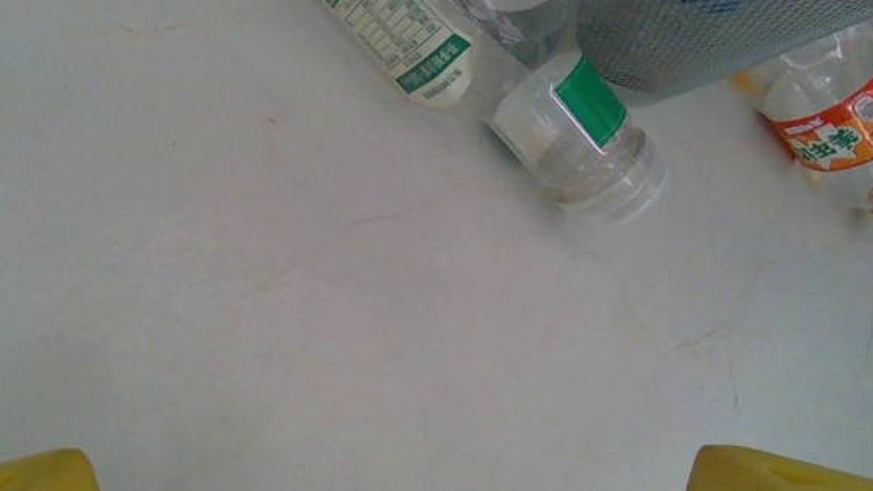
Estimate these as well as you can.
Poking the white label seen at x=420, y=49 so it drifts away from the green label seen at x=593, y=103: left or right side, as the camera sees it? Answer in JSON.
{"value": "right"}

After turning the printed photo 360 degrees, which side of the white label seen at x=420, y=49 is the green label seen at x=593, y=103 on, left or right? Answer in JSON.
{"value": "right"}

